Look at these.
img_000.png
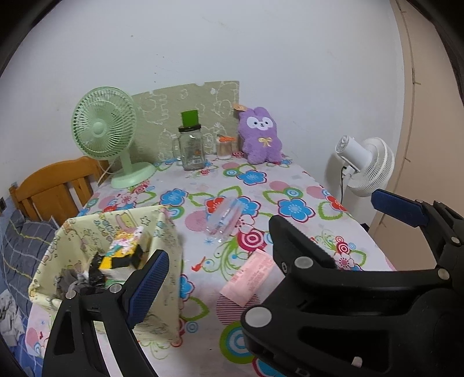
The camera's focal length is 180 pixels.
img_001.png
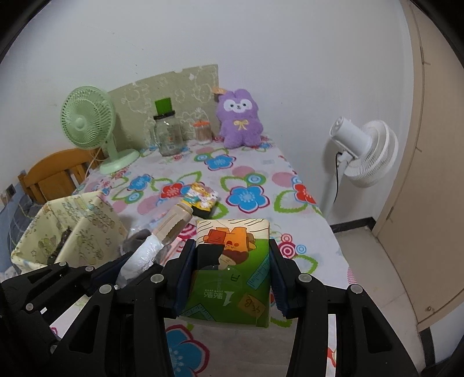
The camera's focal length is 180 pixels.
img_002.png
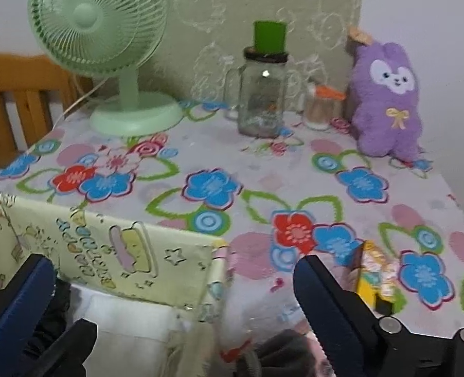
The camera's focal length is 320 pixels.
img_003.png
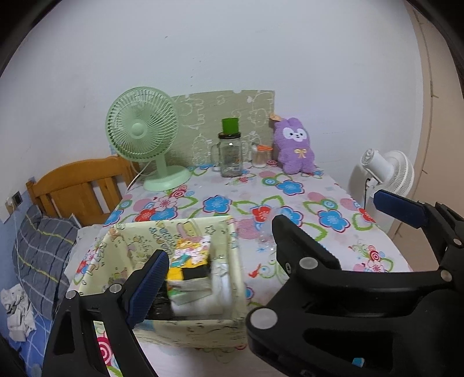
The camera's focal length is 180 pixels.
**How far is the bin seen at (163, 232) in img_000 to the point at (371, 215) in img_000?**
154.1 cm

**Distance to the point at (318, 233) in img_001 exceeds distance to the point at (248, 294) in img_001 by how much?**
16.6 cm

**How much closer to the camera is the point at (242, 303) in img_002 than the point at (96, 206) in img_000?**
13.6 cm

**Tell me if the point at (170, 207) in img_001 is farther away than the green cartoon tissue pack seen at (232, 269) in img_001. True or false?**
true

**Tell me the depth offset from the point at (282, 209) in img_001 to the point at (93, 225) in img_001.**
-11.0 cm

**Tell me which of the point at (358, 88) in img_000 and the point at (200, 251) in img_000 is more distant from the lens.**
the point at (358, 88) in img_000

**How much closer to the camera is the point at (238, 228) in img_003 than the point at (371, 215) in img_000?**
76.9 cm

